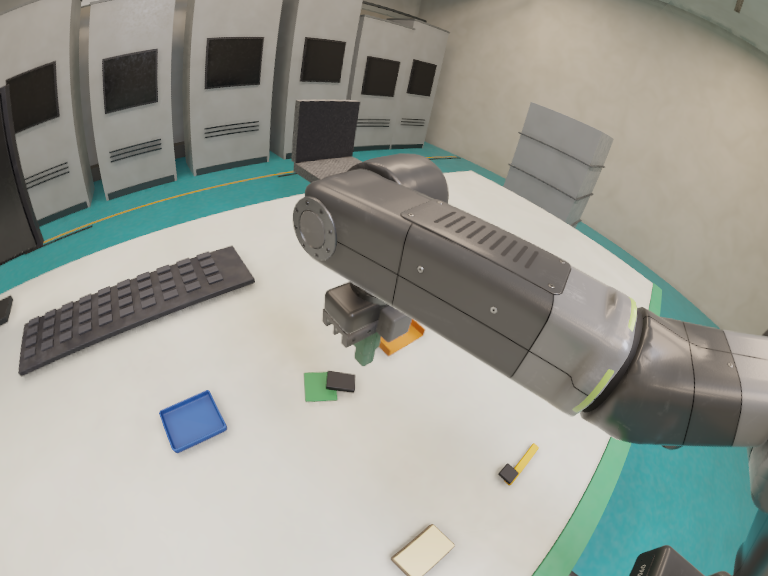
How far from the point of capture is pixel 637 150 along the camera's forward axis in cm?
293.5

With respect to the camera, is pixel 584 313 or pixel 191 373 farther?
pixel 191 373

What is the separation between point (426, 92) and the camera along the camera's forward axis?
434.2cm

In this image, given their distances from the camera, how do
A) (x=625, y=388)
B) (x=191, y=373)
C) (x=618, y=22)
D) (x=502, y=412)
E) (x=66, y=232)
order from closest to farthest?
1. (x=625, y=388)
2. (x=191, y=373)
3. (x=502, y=412)
4. (x=66, y=232)
5. (x=618, y=22)

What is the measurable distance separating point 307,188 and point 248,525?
0.428 meters

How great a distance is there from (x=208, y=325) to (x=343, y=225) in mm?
516

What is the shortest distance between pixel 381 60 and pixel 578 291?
14.916ft

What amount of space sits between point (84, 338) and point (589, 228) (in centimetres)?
497.9

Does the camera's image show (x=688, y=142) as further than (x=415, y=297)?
Yes

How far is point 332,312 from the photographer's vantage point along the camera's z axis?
0.321 metres

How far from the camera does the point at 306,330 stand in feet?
2.018

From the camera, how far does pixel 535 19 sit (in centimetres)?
311.4

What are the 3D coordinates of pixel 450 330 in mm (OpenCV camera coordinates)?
(37, 24, 175)

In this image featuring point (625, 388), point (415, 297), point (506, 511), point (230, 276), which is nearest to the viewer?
point (625, 388)

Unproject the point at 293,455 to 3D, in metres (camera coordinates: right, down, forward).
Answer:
(-0.136, 0.252, 0.418)

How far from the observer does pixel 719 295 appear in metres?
2.510

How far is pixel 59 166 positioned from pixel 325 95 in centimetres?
317.6

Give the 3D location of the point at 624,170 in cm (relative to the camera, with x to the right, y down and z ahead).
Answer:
(321.9, -157.3, 318.4)

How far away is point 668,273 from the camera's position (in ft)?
10.143

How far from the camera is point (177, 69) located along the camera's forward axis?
111.52 inches

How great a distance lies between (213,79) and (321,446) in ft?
11.420

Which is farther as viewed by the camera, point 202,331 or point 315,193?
point 202,331

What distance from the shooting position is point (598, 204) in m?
3.652
